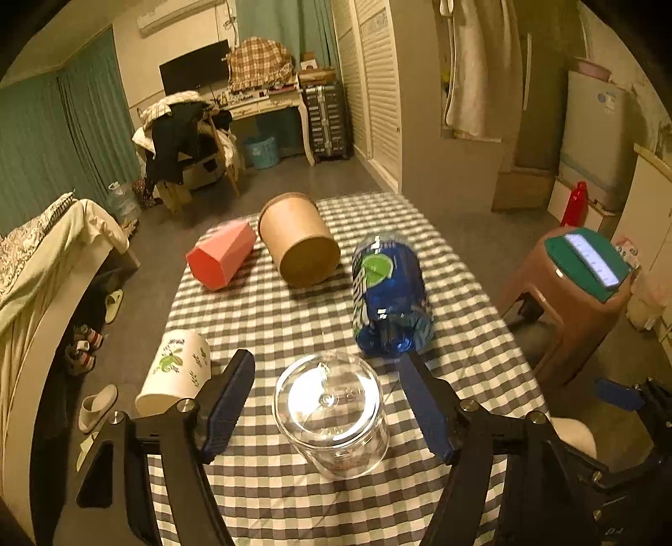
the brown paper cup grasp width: 7.0 cm
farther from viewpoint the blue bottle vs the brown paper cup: The brown paper cup
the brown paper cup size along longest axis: 11.9 cm
